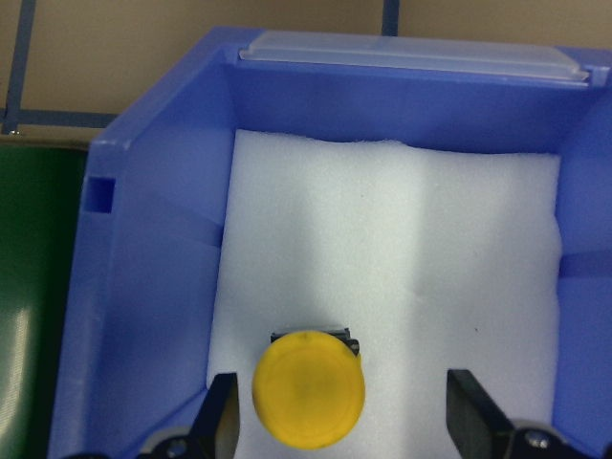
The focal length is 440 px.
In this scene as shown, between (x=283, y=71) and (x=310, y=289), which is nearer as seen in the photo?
(x=283, y=71)

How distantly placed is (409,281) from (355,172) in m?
0.063

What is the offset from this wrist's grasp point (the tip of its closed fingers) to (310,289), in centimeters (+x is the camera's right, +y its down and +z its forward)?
(-1.1, -2.7, 6.7)

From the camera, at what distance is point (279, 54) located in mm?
206

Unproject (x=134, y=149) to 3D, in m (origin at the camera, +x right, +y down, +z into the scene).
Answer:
(-0.052, -0.024, 0.133)

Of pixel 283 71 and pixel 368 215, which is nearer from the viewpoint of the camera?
pixel 283 71

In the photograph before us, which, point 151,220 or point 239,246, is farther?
point 239,246

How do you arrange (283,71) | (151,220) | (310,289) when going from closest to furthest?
(151,220) → (283,71) → (310,289)

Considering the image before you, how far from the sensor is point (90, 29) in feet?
0.942

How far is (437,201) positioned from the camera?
9.04 inches

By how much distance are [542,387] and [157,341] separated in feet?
0.597

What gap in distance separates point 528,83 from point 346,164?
0.092m

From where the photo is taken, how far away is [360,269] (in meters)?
0.228

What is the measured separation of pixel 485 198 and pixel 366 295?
0.259ft

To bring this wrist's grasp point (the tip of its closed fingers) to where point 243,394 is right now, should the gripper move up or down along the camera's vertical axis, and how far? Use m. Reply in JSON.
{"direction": "down", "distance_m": 0.025}

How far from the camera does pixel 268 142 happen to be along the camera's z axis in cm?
23.8

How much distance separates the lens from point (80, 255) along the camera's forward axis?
12.5 cm

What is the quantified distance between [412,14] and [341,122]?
0.102 meters

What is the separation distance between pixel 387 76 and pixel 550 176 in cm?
10.1

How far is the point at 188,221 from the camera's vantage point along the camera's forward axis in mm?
184

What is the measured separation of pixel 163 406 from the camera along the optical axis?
171 millimetres

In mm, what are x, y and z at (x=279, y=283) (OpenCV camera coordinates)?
(-15, 28, 228)

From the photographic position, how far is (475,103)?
21.1 cm

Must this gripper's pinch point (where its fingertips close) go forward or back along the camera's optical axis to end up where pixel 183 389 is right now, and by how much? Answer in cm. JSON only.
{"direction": "forward", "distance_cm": 3.2}

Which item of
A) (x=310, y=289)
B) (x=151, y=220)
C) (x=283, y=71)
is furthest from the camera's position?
(x=310, y=289)

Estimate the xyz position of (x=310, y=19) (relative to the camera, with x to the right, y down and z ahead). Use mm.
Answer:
(1, -132, 280)

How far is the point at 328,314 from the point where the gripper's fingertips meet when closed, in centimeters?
6.7
